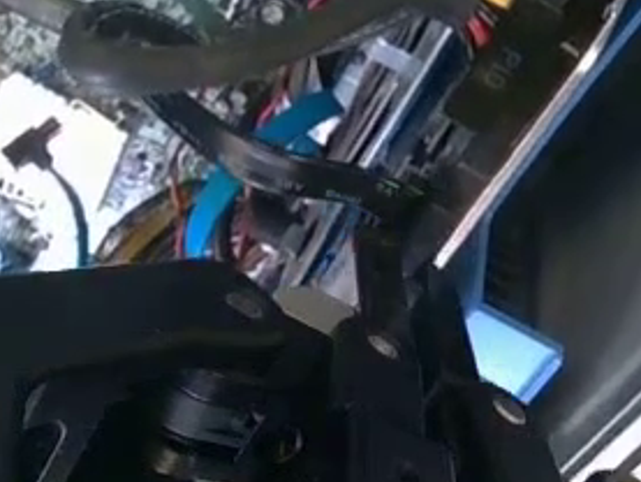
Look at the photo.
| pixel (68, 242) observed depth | 0.353 metres |
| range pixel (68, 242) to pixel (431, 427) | 0.255 metres |
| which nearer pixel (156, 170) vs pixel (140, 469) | Pixel (140, 469) |
